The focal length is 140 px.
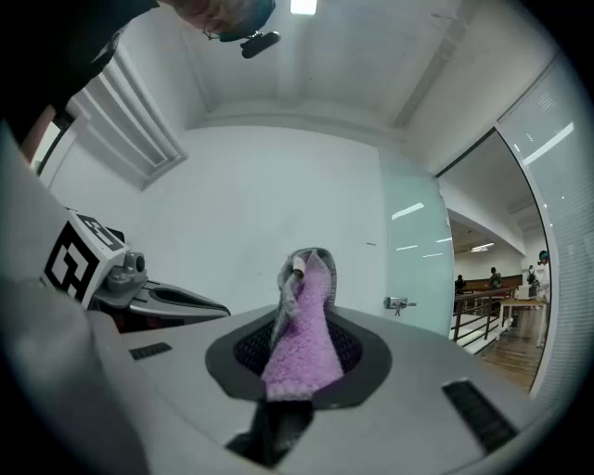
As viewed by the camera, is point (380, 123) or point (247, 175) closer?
point (247, 175)

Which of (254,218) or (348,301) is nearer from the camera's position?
(348,301)

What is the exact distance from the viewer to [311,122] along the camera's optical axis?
1.433 meters

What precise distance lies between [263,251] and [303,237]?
0.307m

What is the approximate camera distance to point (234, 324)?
0.068 metres

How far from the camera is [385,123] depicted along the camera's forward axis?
1589 millimetres

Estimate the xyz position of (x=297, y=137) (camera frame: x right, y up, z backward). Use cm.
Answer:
(-1.8, 96.9, -123.4)

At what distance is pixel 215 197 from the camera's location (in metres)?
1.053

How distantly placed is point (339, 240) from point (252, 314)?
3.198 feet

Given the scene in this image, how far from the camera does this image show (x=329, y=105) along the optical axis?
1.561 m

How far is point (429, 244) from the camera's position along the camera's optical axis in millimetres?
1004

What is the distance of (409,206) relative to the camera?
109.1cm

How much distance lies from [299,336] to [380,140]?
2.122 m

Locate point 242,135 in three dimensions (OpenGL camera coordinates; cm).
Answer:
(-58.8, 103.2, -122.5)

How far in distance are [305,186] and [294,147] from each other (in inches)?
17.95

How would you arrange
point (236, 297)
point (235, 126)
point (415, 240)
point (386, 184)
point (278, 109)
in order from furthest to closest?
point (278, 109), point (235, 126), point (386, 184), point (415, 240), point (236, 297)

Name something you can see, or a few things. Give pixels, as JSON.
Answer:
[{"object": "cloth", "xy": [303, 288]}]

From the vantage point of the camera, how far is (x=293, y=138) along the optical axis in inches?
48.38
